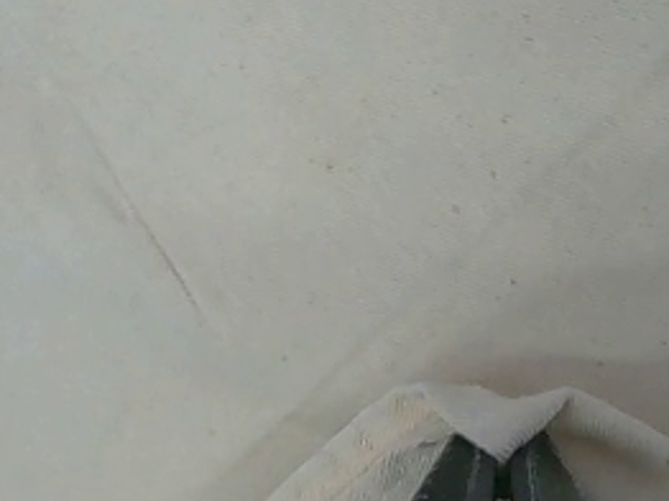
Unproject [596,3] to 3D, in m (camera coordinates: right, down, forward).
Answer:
(0.039, -0.037, 0.147)

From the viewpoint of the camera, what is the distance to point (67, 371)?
0.219 metres

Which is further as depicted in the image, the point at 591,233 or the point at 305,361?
the point at 305,361

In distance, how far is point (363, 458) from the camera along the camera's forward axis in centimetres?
18.1

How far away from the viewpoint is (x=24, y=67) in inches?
8.19

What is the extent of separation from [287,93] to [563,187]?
52 mm

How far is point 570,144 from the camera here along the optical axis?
0.503 feet

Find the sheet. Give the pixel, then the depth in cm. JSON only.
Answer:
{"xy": [443, 11], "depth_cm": 16.1}

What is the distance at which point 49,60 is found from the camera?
20.5cm

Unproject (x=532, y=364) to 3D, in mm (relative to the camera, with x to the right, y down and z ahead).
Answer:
(33, 19, 163)

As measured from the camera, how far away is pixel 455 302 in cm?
16.8

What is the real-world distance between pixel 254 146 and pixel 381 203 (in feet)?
0.088

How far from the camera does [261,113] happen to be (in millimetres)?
182

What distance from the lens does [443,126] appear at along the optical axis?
0.539ft

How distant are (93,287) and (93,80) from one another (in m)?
0.040

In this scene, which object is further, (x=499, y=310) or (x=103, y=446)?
(x=103, y=446)

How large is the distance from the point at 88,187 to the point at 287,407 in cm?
5.8

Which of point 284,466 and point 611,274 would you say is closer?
point 611,274
